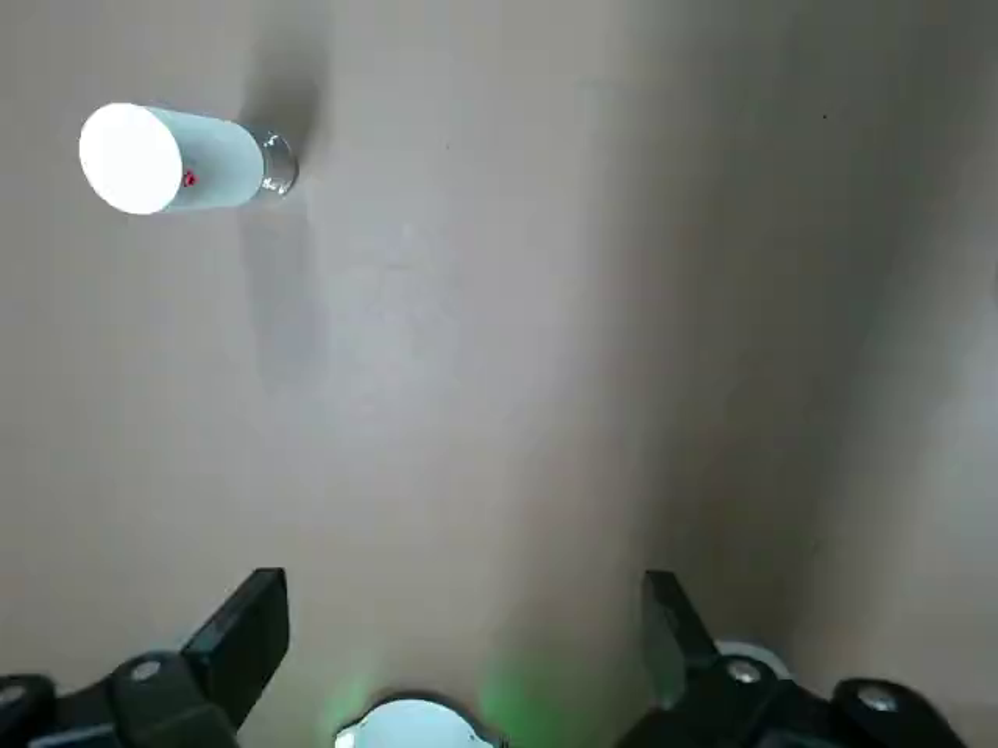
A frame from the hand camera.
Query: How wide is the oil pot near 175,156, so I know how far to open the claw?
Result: Best guess: 5.7 cm.
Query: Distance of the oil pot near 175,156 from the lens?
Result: 33.4 cm, roughly.
